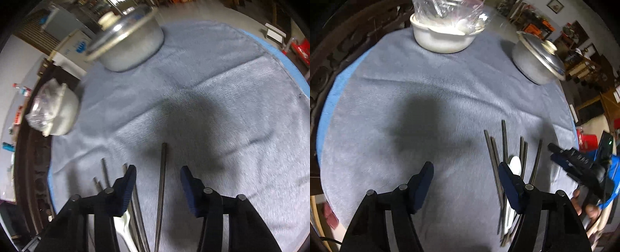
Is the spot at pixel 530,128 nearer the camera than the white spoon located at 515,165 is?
no
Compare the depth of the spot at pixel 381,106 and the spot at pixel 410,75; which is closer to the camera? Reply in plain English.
Of the spot at pixel 381,106 and the spot at pixel 410,75, nearest the camera position is the spot at pixel 381,106.
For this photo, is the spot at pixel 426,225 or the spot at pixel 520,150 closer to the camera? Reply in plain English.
Checking the spot at pixel 426,225 against the spot at pixel 520,150, the one with less depth is the spot at pixel 426,225.
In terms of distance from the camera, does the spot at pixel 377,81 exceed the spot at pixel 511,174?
yes
